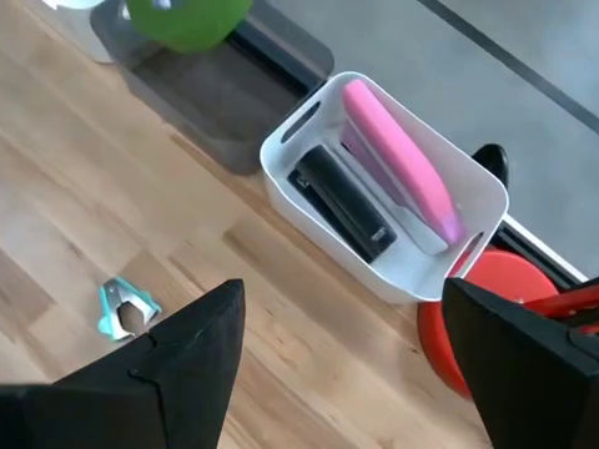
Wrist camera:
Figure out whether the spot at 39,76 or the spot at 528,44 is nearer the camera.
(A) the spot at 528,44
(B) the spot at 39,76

(B) the spot at 39,76

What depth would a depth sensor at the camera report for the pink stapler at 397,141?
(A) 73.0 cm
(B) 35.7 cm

(B) 35.7 cm

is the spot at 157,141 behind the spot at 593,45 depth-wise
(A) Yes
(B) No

(B) No

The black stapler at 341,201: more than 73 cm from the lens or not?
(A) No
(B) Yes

(A) No

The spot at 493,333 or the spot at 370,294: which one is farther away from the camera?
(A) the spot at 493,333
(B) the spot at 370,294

(B) the spot at 370,294

